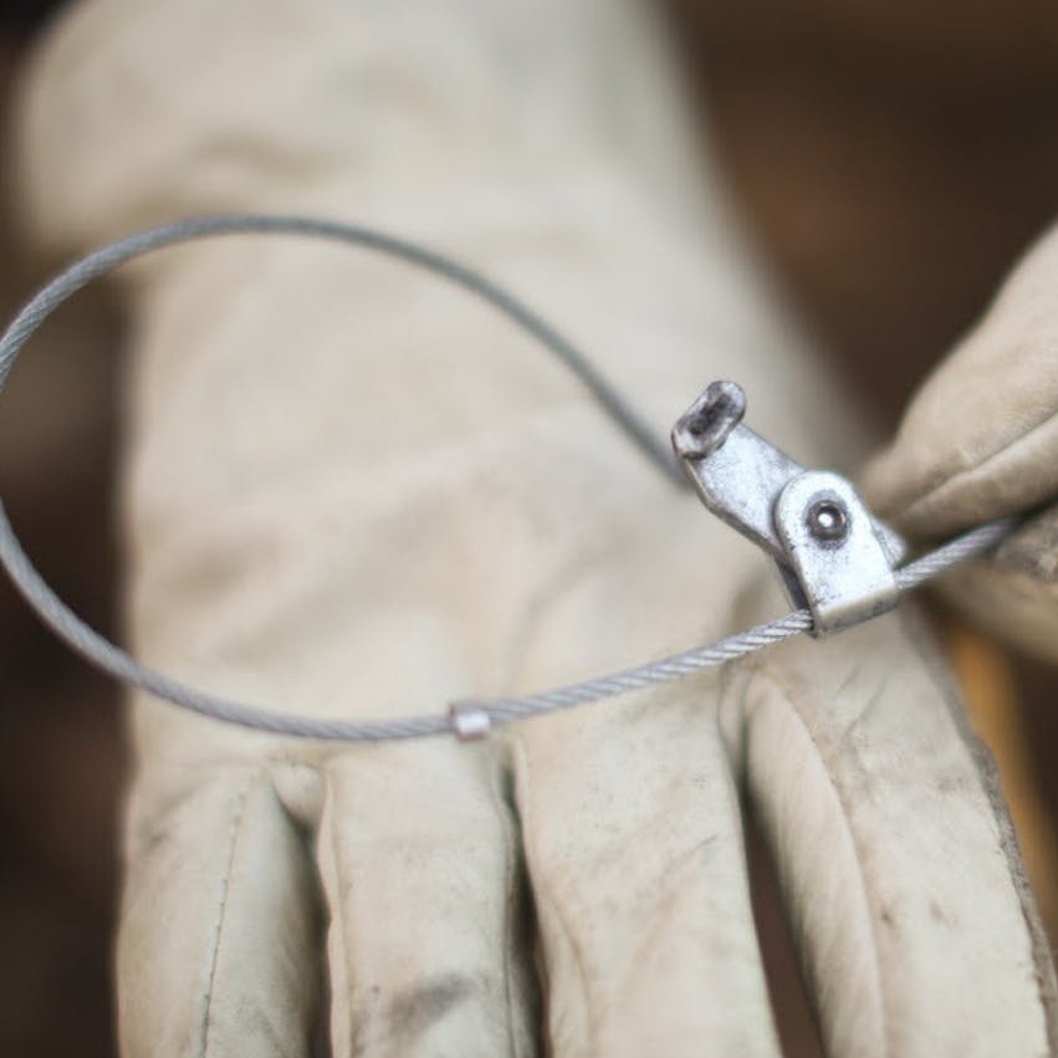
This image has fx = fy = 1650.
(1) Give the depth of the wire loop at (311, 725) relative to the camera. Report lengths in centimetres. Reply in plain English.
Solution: Looking through the camera, the wire loop at (311, 725) is about 26.2 centimetres away.
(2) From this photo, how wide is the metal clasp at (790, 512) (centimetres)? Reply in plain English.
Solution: The estimated width of the metal clasp at (790, 512) is 1.6 centimetres.
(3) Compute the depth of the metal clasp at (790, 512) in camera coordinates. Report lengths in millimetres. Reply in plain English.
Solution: From the lens, the metal clasp at (790, 512) is about 256 millimetres away.
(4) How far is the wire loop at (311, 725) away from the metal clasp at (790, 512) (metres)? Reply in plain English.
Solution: The Euclidean distance from the wire loop at (311, 725) to the metal clasp at (790, 512) measures 0.083 metres.
